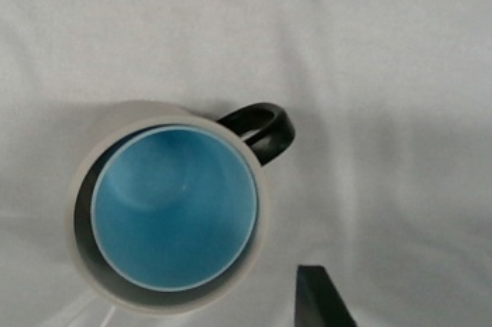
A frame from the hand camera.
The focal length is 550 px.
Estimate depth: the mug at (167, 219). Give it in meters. 0.31
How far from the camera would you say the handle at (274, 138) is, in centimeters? 26
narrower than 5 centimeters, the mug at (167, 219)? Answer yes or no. no
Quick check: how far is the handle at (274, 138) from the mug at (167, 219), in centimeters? 9
